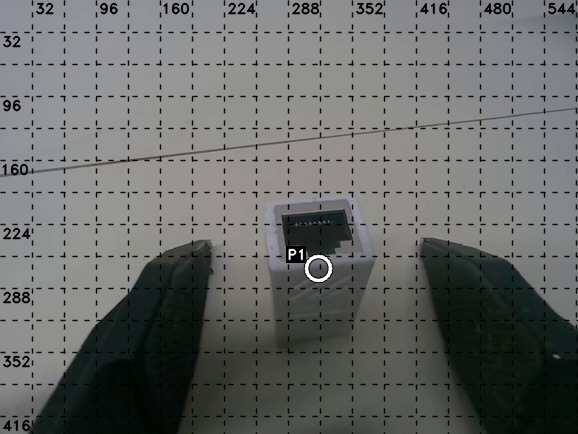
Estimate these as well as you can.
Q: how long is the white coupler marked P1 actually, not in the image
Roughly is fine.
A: 36 mm.
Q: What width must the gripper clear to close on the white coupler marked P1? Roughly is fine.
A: 22 mm.
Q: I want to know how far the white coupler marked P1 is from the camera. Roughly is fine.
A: 75 mm.
